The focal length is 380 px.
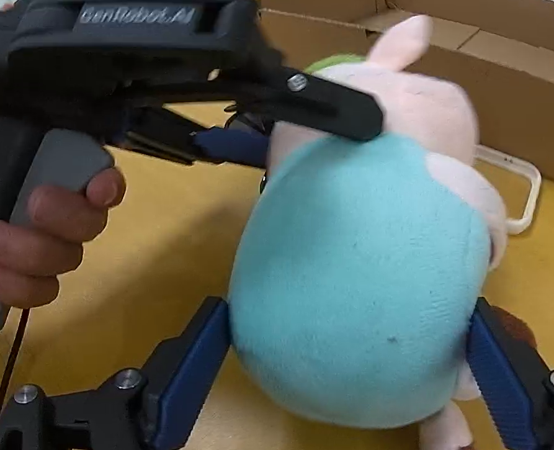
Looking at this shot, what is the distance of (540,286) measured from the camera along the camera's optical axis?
0.175 m

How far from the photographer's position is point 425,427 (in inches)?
4.88

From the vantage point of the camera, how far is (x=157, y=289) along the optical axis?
0.212 metres

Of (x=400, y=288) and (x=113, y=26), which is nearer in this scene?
(x=113, y=26)

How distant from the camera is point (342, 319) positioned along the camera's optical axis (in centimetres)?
10.4

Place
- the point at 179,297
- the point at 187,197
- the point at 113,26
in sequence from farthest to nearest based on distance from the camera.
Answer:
the point at 187,197 → the point at 179,297 → the point at 113,26

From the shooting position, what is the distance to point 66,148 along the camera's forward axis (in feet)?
0.401

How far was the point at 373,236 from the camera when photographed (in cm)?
10.7

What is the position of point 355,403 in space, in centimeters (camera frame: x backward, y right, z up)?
(-10.7, 2.2, -5.5)

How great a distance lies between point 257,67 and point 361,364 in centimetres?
8.6

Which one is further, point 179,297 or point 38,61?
point 179,297

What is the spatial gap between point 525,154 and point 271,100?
0.222 m

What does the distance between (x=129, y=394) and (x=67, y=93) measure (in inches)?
3.58

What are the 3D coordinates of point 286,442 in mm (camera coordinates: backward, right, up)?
(-146, 1, -94)

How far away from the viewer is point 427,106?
0.128 metres

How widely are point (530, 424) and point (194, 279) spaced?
185 mm

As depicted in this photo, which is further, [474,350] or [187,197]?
[187,197]

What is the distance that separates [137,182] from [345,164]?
0.702ft

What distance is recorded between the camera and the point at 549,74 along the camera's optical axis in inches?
13.63

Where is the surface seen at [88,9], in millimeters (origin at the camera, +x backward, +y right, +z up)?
(-79, -52, 54)

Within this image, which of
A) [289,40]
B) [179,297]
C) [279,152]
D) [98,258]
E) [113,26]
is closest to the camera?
[113,26]

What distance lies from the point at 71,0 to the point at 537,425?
0.493ft

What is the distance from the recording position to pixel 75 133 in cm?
12.3
